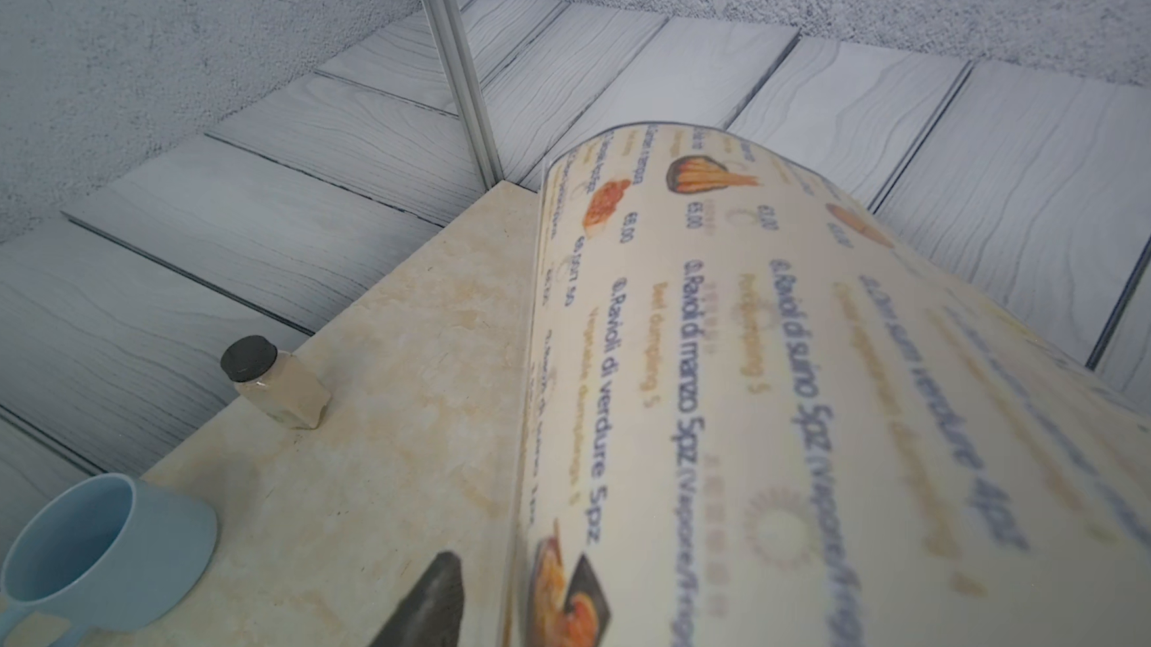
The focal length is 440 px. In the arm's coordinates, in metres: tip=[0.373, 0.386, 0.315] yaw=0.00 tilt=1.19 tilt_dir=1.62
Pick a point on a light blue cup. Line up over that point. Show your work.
Light blue cup: at (103, 563)
Where the gripper would land: (584, 558)
Offset right in the picture ≈ -0.369 m
Offset up in the picture ≈ 0.051 m
Picture right, in the arm's axes = (cos(yaw), sin(yaw)) = (cos(0.00), sin(0.00)) = (1.000, 0.000)
Picture up, in the arm's axes = (-sin(yaw), cos(yaw)) = (0.000, 1.000)
Move = offset right × picture right + offset up × picture up = -0.369 × (1.000, 0.000) + 0.051 × (0.000, 1.000) = (-0.369, 0.051) m
Target = tip + move = (0.373, 0.386) + (-0.369, 0.051) = (0.004, 0.437) m
Distance to move = √((-0.369)² + 0.051²) = 0.373 m
Lined up already (within 0.02 m)? 0.373 ≥ 0.02, so no
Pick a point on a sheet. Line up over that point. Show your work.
Sheet: at (777, 364)
Where the gripper would land: (584, 558)
Offset right in the picture ≈ 0.039 m
Offset up in the picture ≈ 0.020 m
Picture right, in the arm's axes = (cos(yaw), sin(yaw)) = (cos(0.00), sin(0.00)) = (1.000, 0.000)
Picture up, in the arm's axes = (-sin(yaw), cos(yaw)) = (0.000, 1.000)
Move = offset right × picture right + offset up × picture up = 0.039 × (1.000, 0.000) + 0.020 × (0.000, 1.000) = (0.039, 0.020) m
Target = tip + move = (0.373, 0.386) + (0.039, 0.020) = (0.412, 0.406) m
Distance to move = √(0.039² + 0.020²) = 0.044 m
Lined up already (within 0.02 m)? 0.044 ≥ 0.02, so no
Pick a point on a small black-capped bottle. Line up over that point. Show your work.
Small black-capped bottle: at (275, 382)
Where the gripper would land: (584, 558)
Offset right in the picture ≈ -0.307 m
Offset up in the picture ≈ 0.189 m
Picture right, in the arm's axes = (cos(yaw), sin(yaw)) = (cos(0.00), sin(0.00)) = (1.000, 0.000)
Picture up, in the arm's axes = (-sin(yaw), cos(yaw)) = (0.000, 1.000)
Move = offset right × picture right + offset up × picture up = -0.307 × (1.000, 0.000) + 0.189 × (0.000, 1.000) = (-0.307, 0.189) m
Target = tip + move = (0.373, 0.386) + (-0.307, 0.189) = (0.066, 0.575) m
Distance to move = √((-0.307)² + 0.189²) = 0.361 m
Lined up already (within 0.02 m)? 0.361 ≥ 0.02, so no
